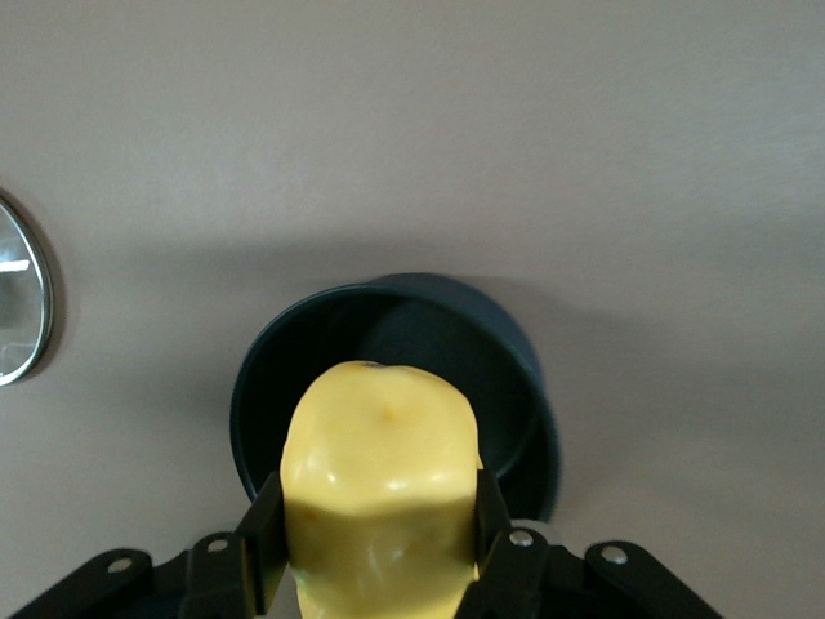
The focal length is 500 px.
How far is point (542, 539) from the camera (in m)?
0.11
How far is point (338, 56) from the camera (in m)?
0.30
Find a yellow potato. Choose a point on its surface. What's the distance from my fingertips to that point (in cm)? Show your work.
Where the fingertips would meet: at (382, 493), depth ≈ 16.4 cm
Yellow potato: at (378, 497), depth ≈ 13.0 cm
Forward = object depth − fingertip depth = 13.0 − 16.4 = -3.4 cm
Right of the fingertips ≈ 0.1 cm
Down from the fingertips ≈ -1.1 cm
Total distance = √(forward² + right² + down²) = √((-3.4)² + 0.1² + (-1.1)²) = 3.6 cm
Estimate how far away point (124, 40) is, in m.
0.33
